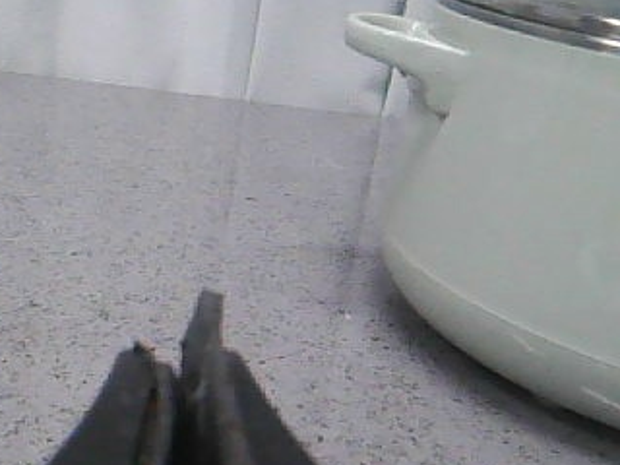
1. Which is farther away in this picture, the point at x=512, y=64 or the point at x=31, y=287?
the point at x=31, y=287
2. How much distance separates the camera from the point at x=287, y=403 in inches?
about 12.9 inches
3. What distance separates the point at x=49, y=219 from the camera in inches?
about 18.1 inches
4. farther from camera: the point at x=349, y=6 or the point at x=588, y=188?
the point at x=349, y=6
5. distance from camera to the point at x=53, y=196 in inches?
about 19.4 inches
6. Distance from the point at x=49, y=219 to the point at x=31, y=287 in inches?
about 3.3 inches
